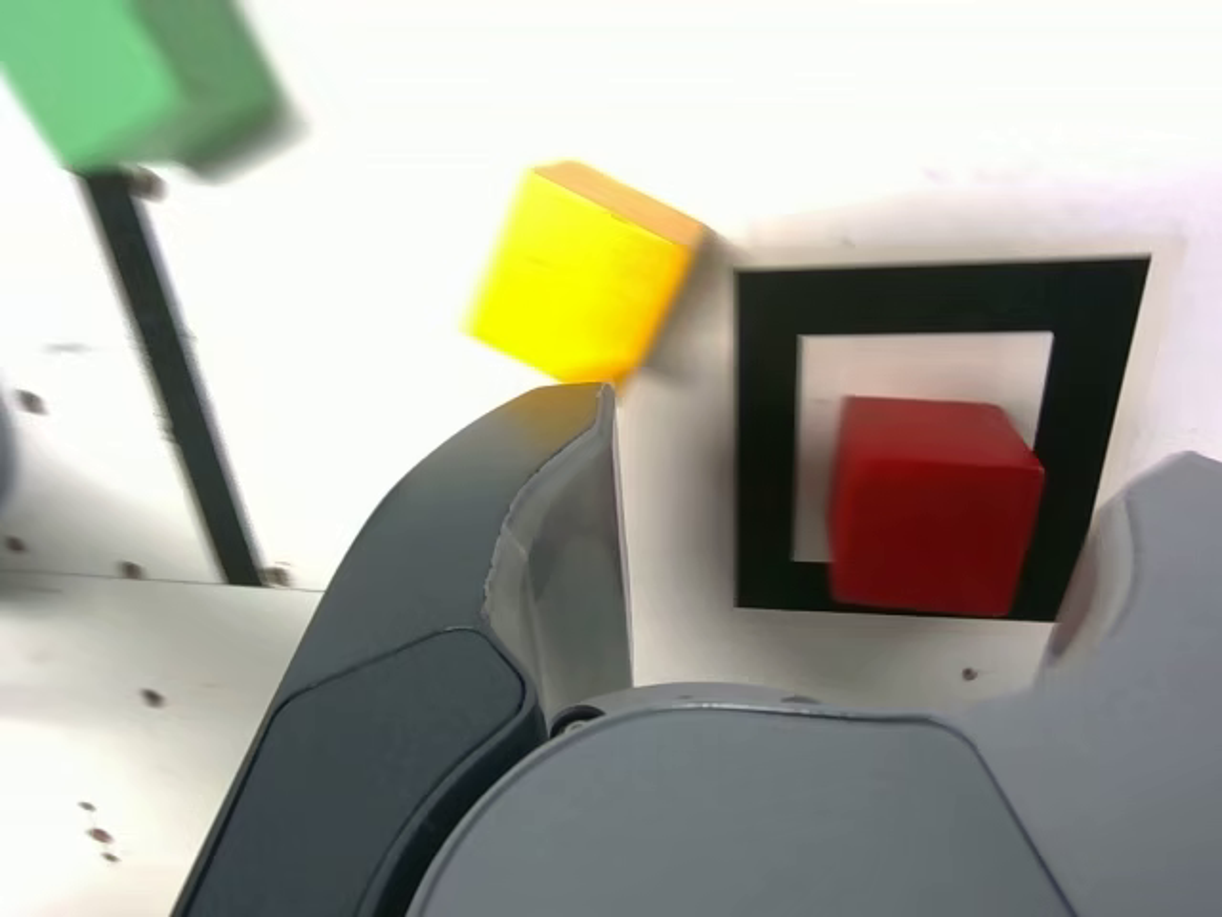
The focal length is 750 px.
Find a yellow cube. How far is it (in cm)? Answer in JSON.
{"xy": [581, 274], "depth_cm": 16.2}
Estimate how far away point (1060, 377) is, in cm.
19.0
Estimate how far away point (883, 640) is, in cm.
23.3
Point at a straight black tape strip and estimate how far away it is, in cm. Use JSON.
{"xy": [174, 381], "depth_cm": 24.3}
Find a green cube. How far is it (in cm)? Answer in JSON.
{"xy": [144, 79], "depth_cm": 16.2}
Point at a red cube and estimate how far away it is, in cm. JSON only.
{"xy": [934, 505], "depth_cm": 16.7}
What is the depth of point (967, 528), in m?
0.167
